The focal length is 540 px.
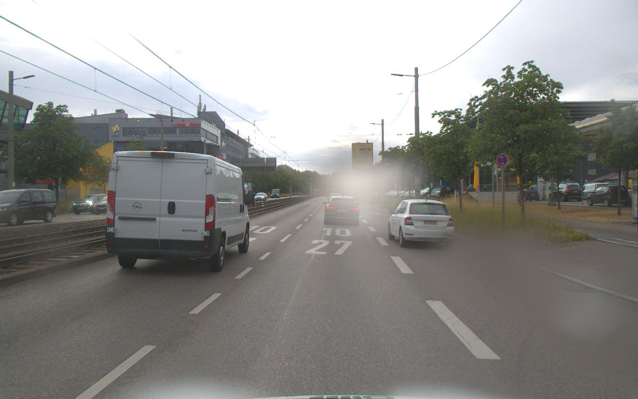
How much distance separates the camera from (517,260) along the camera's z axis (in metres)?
13.7

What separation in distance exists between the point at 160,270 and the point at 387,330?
5.86 meters

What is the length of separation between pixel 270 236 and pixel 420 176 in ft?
70.7

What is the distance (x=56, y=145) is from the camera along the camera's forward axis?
49.7 meters

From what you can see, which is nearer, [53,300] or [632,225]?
[53,300]

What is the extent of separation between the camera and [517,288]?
976 cm

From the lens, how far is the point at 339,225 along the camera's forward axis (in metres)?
26.3

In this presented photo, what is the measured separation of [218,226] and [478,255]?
7.98 meters

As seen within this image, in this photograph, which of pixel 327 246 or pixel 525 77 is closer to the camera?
pixel 327 246

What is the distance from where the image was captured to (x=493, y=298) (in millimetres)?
8680

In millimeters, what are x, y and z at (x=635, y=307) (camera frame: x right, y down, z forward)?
(4702, 1605, 8115)

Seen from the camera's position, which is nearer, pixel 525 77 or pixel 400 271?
pixel 400 271

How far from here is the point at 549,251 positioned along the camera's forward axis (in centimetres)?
1483

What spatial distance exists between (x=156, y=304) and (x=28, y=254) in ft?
28.2

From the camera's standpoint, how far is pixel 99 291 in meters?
8.33

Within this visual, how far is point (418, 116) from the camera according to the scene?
43.9 metres

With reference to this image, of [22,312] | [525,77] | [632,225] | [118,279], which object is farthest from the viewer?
[632,225]

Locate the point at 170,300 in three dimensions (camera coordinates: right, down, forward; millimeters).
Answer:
(-2261, 1457, 7915)

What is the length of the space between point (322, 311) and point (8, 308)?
4.15m

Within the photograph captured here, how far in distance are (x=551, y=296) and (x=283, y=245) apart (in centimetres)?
883

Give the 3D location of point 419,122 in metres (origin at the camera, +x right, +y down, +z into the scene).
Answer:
(7.78, -5.75, 43.91)

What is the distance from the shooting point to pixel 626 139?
2539 cm

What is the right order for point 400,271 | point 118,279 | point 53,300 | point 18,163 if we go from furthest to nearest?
point 18,163 > point 400,271 > point 118,279 > point 53,300
